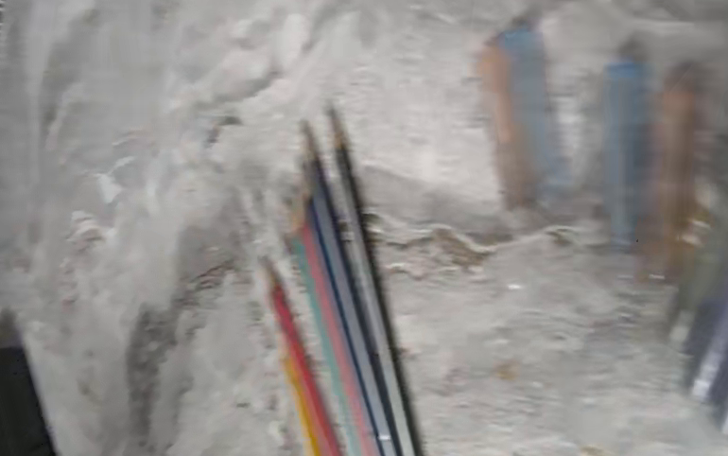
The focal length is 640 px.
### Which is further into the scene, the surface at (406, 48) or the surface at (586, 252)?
the surface at (406, 48)

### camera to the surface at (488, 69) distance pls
about 0.206 m

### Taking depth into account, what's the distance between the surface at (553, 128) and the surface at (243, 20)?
about 0.177 m

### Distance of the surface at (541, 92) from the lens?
about 0.191 m

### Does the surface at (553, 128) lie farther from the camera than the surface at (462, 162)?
no

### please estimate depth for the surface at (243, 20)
about 0.315 m

